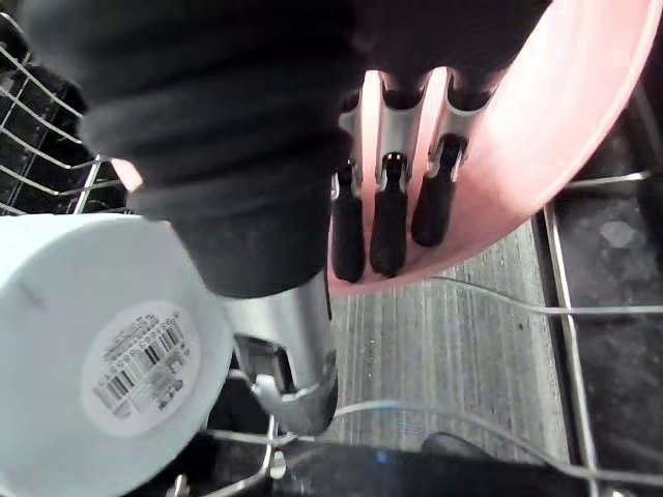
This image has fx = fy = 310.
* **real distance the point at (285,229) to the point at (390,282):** 67 millimeters
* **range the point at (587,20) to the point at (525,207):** 83 millimeters
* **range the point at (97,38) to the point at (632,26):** 161 millimeters
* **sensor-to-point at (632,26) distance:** 105 millimeters
